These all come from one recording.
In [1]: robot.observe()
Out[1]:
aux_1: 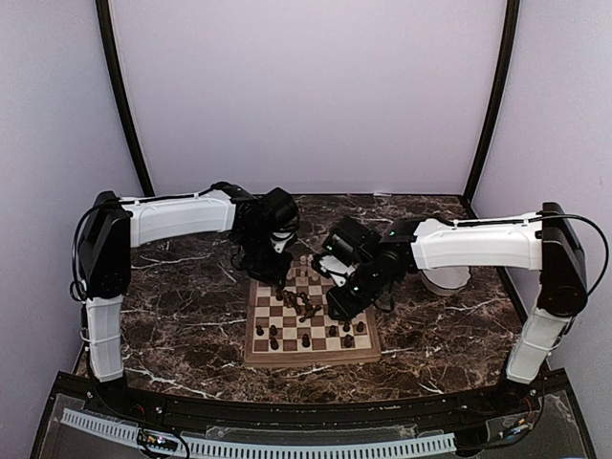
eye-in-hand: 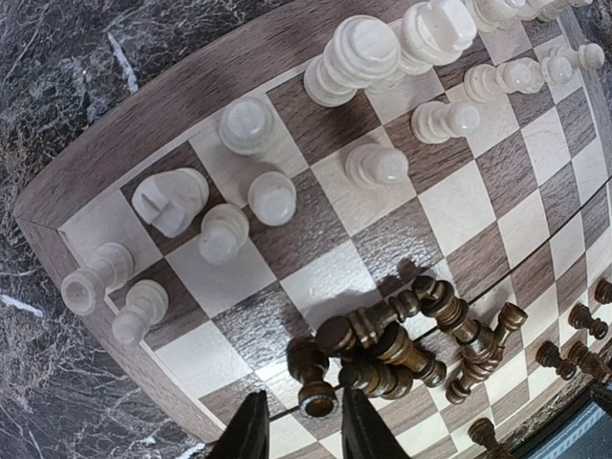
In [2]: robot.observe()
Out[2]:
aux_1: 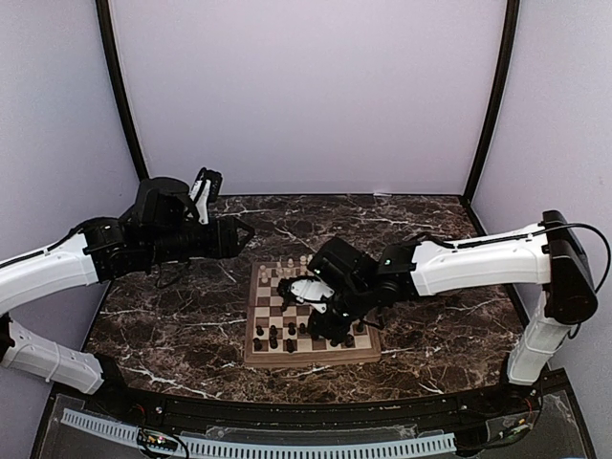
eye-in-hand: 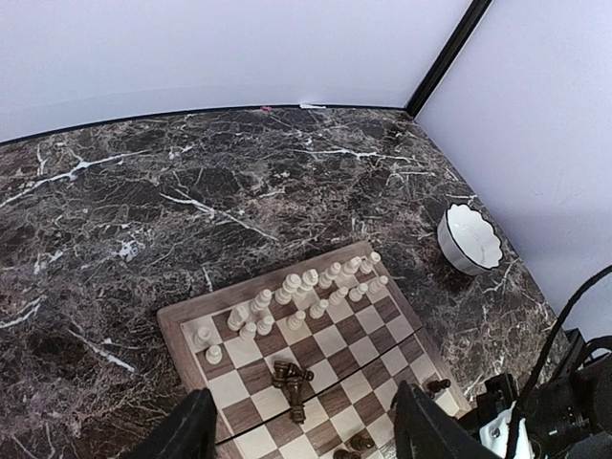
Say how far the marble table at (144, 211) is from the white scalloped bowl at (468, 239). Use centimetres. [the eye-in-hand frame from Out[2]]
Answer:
~54.2 centimeters
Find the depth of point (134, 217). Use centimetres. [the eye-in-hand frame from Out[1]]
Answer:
~10.8 centimeters
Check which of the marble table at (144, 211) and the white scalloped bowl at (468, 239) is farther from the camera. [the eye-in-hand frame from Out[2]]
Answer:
The white scalloped bowl
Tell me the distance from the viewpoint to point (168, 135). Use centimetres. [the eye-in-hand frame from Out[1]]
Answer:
~10.3 centimeters
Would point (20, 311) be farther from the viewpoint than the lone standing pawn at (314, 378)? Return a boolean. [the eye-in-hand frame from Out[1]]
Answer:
True
